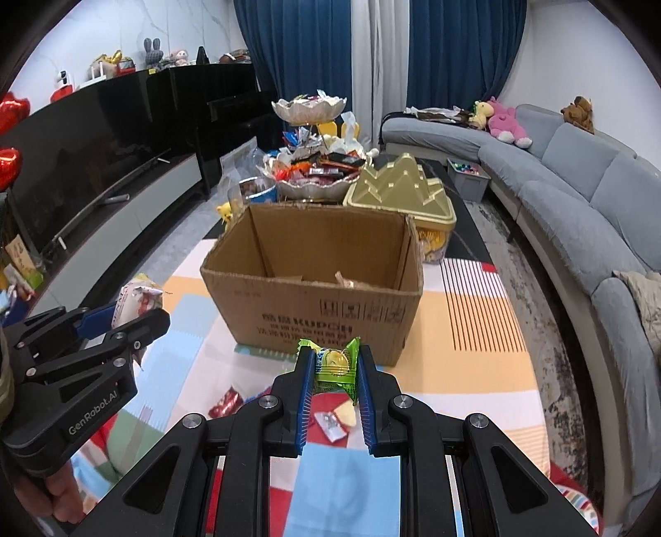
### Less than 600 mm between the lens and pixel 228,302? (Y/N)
Y

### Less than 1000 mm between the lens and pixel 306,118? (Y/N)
Y

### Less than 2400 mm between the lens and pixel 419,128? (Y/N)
Y

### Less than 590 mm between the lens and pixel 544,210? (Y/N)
N

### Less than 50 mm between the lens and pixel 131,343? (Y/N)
N

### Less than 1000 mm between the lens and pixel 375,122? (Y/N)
N

